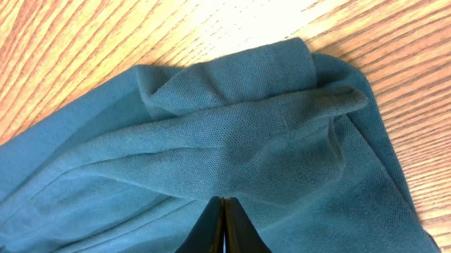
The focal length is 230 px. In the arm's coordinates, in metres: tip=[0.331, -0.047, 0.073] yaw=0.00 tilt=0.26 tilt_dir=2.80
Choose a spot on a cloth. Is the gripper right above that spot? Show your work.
Cloth: at (251, 126)
Where the gripper would land: (240, 164)
Error right in the picture ≈ 0.004 m
Error up in the picture ≈ 0.022 m
Picture right, in the arm's axes = (cos(yaw), sin(yaw)) = (cos(0.00), sin(0.00)) = (1.000, 0.000)
Picture up, in the arm's axes = (-sin(yaw), cos(yaw)) = (0.000, 1.000)
Move = error right · picture right + error up · picture up = 0.004 · (1.000, 0.000) + 0.022 · (0.000, 1.000) = (0.004, 0.022) m
Target = tip + move = (0.331, -0.047) + (0.004, 0.022) = (0.335, -0.025) m
Distance to move = √(0.004² + 0.022²) = 0.022 m
Lined up (within 0.02 m)? 0.022 ≥ 0.02, so no
